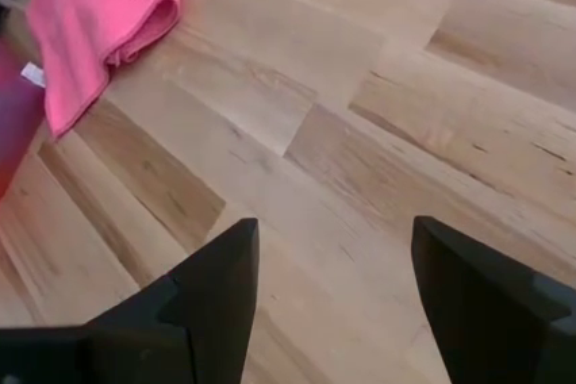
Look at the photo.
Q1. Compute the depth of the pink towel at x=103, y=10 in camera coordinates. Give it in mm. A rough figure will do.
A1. 356

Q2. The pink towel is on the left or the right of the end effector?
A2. left

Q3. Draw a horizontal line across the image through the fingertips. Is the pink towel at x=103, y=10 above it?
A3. yes

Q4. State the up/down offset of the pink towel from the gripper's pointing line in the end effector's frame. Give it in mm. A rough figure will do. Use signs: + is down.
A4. -46

